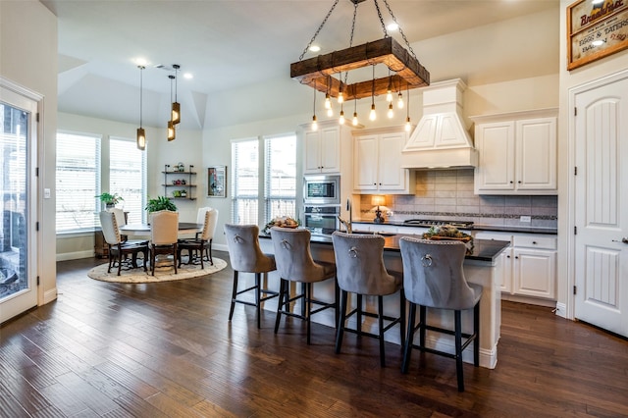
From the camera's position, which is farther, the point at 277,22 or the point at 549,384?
the point at 277,22

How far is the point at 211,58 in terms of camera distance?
5883 millimetres

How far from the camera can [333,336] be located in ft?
11.2

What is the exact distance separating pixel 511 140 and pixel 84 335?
17.5 ft

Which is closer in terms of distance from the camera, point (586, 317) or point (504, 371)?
point (504, 371)

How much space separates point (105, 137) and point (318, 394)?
25.0 ft

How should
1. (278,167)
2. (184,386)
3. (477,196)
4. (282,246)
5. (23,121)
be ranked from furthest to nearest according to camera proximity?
(278,167) → (477,196) → (23,121) → (282,246) → (184,386)

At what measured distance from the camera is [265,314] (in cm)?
403

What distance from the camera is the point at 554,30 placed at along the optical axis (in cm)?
436

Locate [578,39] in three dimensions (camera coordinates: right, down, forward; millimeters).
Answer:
(2783, -1781, 3822)

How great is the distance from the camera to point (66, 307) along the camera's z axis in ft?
13.8

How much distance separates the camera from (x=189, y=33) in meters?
4.98

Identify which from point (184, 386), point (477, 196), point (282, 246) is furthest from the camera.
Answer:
point (477, 196)

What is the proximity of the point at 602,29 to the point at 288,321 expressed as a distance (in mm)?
4288

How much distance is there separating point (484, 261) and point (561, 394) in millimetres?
967

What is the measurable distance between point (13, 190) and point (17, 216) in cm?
28

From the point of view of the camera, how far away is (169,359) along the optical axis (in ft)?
9.53

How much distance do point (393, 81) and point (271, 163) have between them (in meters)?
4.45

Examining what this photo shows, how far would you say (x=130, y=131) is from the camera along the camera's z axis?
27.1 ft

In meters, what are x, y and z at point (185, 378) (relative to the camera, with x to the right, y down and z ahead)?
(-0.92, 1.21, 2.60)

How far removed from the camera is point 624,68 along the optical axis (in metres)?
3.42

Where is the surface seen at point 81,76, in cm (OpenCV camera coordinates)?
(-424, -243, 664)

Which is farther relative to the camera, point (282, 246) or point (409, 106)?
point (409, 106)
